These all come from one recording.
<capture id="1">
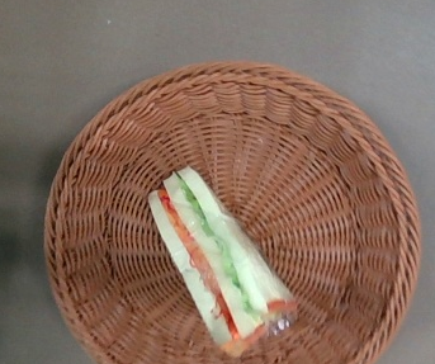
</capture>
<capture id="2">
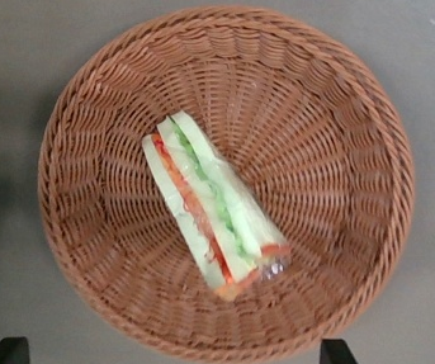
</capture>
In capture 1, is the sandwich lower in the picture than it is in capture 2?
yes
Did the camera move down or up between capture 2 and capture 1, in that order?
up
